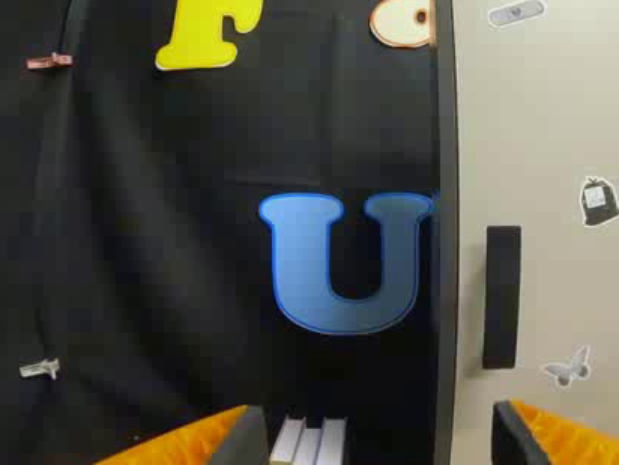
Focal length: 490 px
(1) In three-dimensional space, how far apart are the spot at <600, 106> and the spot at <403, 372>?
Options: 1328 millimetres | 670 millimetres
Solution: 670 millimetres
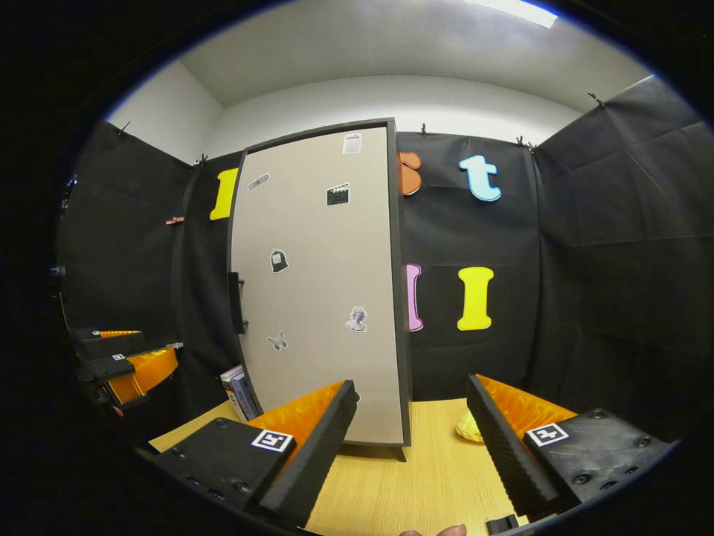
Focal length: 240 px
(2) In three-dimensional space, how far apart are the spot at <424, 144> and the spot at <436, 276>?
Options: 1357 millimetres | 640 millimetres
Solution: 640 millimetres
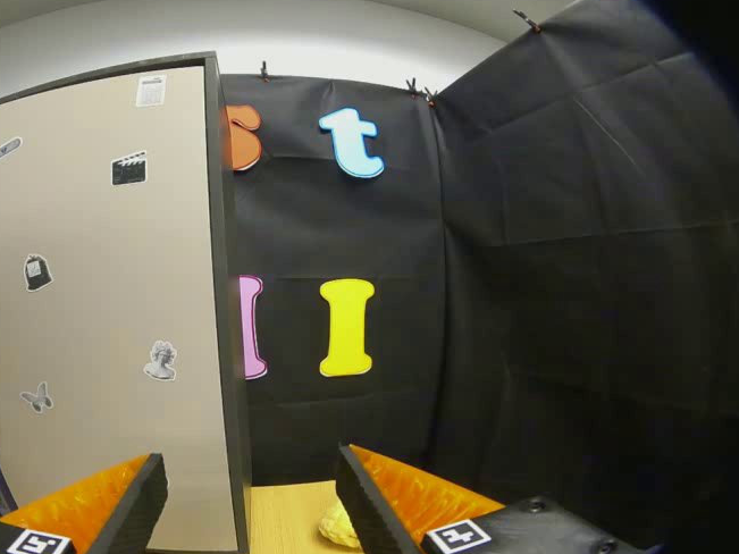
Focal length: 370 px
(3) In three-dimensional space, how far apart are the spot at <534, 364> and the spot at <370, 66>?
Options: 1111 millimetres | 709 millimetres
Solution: 1111 millimetres
